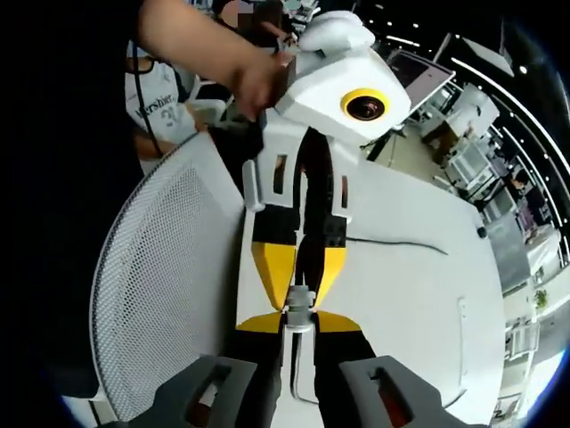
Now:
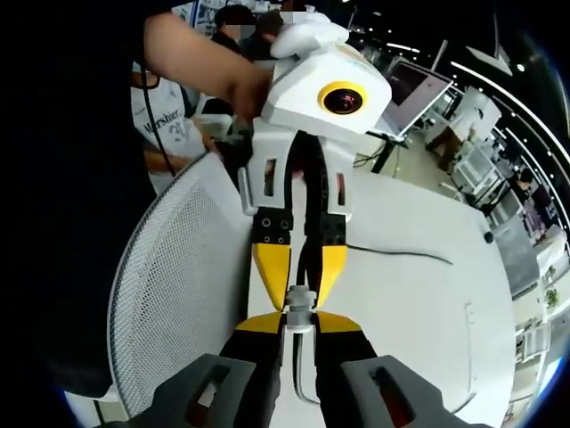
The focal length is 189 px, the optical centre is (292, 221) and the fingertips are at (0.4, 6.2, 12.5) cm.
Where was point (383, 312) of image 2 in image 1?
[377, 304]
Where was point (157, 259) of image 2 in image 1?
[141, 244]
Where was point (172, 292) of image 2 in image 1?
[157, 279]
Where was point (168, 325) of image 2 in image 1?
[153, 315]
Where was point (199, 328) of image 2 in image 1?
[186, 320]
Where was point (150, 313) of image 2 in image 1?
[134, 303]
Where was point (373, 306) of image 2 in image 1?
[368, 298]
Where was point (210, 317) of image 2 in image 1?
[198, 307]
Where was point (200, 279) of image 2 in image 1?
[188, 266]
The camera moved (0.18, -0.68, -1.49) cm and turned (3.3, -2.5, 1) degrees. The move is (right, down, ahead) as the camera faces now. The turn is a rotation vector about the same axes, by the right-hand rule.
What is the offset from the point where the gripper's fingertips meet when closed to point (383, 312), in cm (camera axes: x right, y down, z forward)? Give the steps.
In image 1: (377, 304)
Lens distortion: too large to triangulate
Depth by eye ≈ 29.7 cm
Right of the camera ≈ 17.1 cm
Down from the camera ≈ 17.2 cm
Offset = (right, down, depth) − fingertips = (17.1, 17.2, 29.7) − (0.4, 6.2, 12.5) = (16.7, 11.0, 17.2) cm
Between the fingers? no
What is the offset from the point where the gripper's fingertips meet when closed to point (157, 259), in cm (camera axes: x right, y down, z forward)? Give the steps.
In image 1: (141, 244)
Lens distortion: too large to triangulate
Depth by eye ≈ 16.7 cm
Right of the camera ≈ -15.1 cm
Down from the camera ≈ 4.2 cm
Offset = (right, down, depth) − fingertips = (-15.1, 4.2, 16.7) − (0.4, 6.2, 12.5) = (-15.5, -2.0, 4.2) cm
Between the fingers? no
